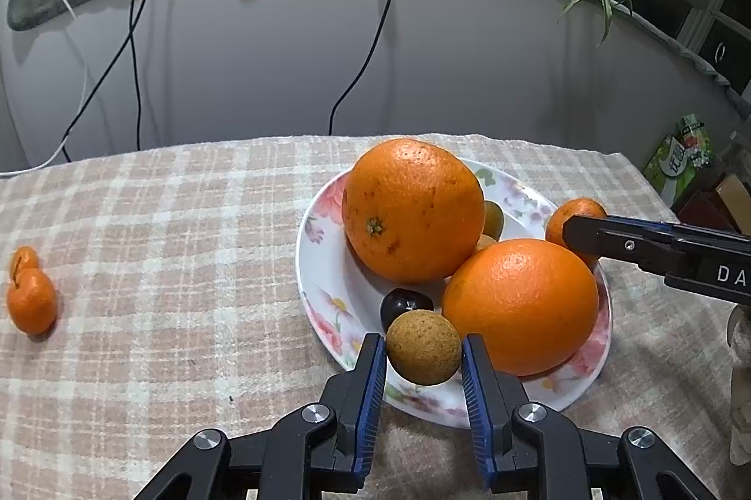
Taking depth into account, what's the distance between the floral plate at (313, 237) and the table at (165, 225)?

About 11 centimeters

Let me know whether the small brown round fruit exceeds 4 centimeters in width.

No

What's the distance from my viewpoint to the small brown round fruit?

About 11 centimeters

